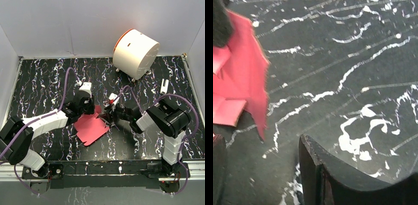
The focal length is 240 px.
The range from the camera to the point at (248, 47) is 4.8 in.
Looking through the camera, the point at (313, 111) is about 7.1 in away.
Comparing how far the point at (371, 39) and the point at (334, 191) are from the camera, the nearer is the point at (334, 191).
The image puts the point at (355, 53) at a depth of 8.3 in.
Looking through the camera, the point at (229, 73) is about 5.8 in away.
